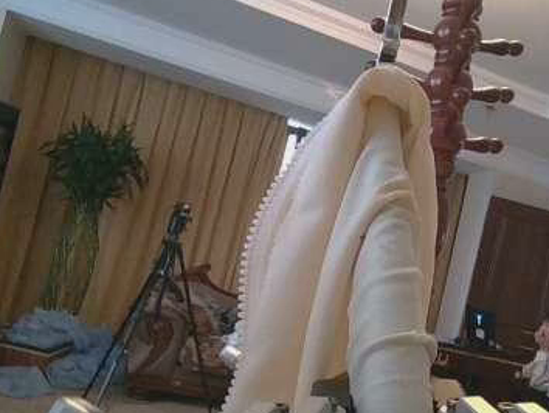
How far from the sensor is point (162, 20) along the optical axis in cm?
414.8

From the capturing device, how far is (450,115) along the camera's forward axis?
0.987 meters

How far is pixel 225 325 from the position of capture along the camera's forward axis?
12.567 ft

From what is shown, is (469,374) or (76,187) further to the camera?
(76,187)

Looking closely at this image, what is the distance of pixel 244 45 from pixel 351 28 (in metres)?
0.868

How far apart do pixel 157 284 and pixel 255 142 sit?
1673 mm

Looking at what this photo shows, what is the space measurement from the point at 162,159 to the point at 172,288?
1.288 m

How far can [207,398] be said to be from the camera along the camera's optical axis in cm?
360.6

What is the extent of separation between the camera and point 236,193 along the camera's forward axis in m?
4.761

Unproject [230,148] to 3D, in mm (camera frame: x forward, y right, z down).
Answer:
(4782, -324, -439)

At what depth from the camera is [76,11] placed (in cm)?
415.2

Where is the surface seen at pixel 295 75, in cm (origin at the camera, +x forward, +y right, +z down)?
(442.7, 16.1, -93.1)

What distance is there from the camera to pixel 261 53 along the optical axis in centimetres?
422.7

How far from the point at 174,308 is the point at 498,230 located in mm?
2693

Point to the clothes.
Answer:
[345,233]

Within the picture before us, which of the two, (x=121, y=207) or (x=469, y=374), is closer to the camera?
(x=469, y=374)

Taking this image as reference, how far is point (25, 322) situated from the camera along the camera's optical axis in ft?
11.956

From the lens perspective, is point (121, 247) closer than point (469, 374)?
No
